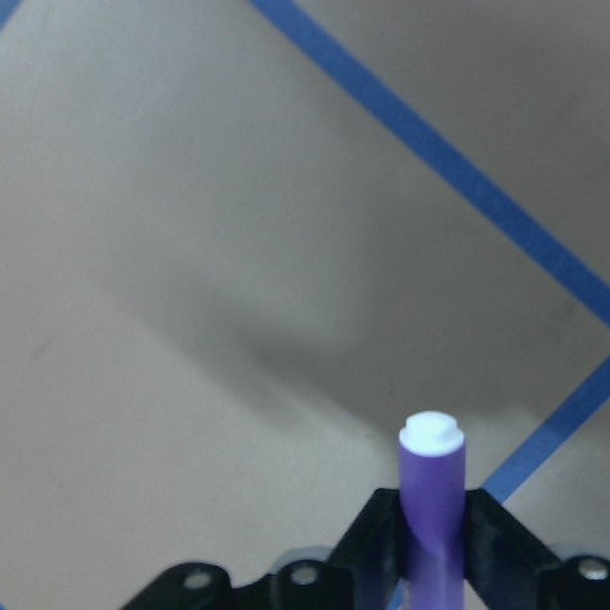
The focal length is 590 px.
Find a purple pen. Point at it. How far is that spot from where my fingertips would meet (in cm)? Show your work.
Where the fingertips would meet: pixel (429, 518), depth ≈ 16.0 cm
Purple pen: pixel (432, 439), depth ≈ 13.6 cm
Ahead = object depth - fingertip depth = 13.6 - 16.0 = -2.4 cm
Right of the fingertips ≈ -0.1 cm
Down from the fingertips ≈ -2.7 cm
Total distance = √(ahead² + right² + down²) = √((-2.4)² + (-0.1)² + (-2.7)²) = 3.6 cm
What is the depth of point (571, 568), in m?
0.111
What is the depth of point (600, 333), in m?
0.197
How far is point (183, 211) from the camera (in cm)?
20.4
